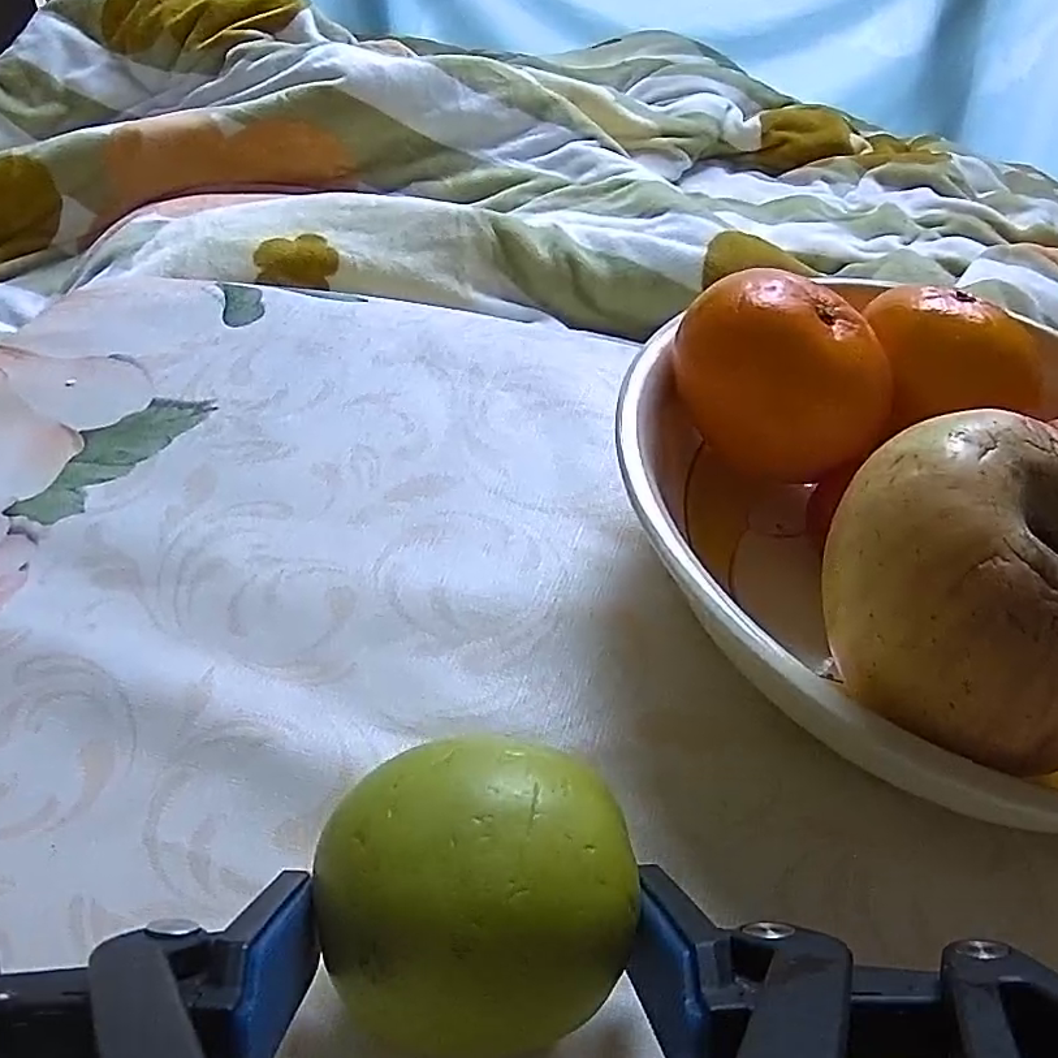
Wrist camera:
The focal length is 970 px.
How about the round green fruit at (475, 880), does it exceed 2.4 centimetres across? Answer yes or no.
Yes.
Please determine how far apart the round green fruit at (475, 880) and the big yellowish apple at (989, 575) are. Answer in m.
They're about 0.096 metres apart.
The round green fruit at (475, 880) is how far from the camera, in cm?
About 12.0 centimetres.
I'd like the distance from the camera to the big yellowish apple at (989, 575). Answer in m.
0.142 metres or so.
